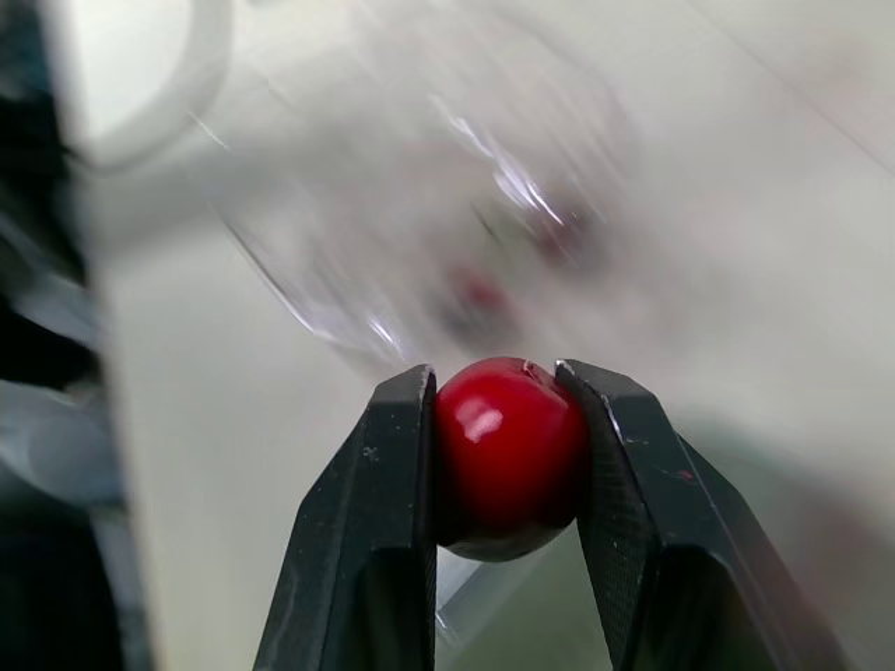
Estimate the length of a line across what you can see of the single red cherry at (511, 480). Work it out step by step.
Real span ≈ 3.0 cm
Edges: (510, 358), (513, 558)
Apparent span = √((513 - 510)² + (558 - 358)²) = 200 px
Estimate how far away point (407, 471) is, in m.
0.065
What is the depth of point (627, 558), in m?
0.063
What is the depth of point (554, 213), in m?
0.271
